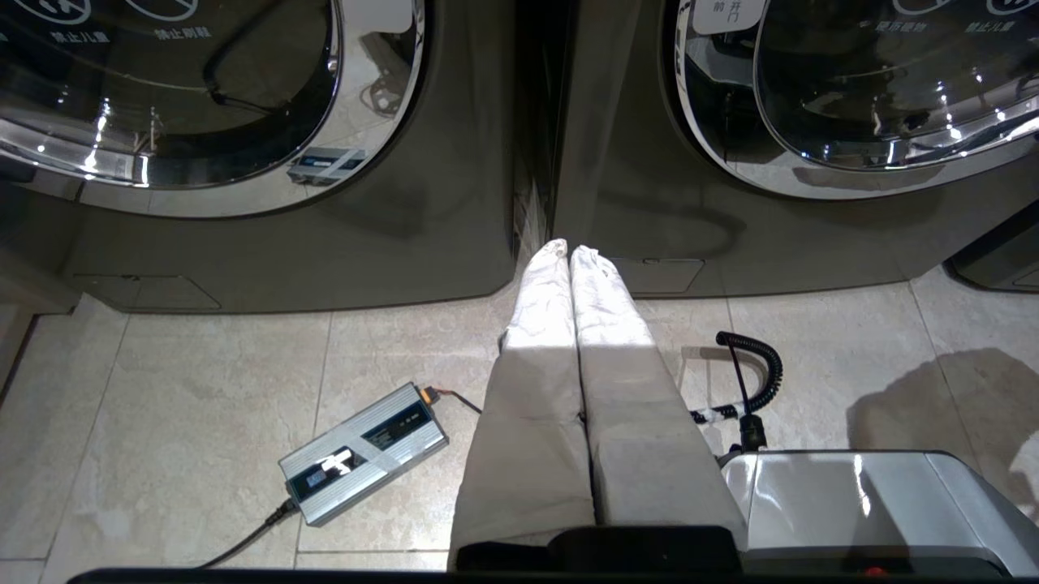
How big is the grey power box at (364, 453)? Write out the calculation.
True size: about 21.5 cm
Edges: (292, 497), (432, 412)
Apparent size = sqrt((432 - 292)^2 + (497 - 412)^2) = 164 px
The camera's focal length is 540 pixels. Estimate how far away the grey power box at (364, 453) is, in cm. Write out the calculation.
Depth = focal length * true size / apparent size = 540 * 21.5 / 164 = 70.8 cm
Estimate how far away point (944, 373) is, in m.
0.855
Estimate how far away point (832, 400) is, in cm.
83.3
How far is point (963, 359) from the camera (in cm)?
86.5
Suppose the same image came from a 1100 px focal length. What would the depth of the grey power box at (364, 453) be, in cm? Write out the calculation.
Depth = focal length * true size / apparent size = 1100 * 21.5 / 164 = 144.2 cm
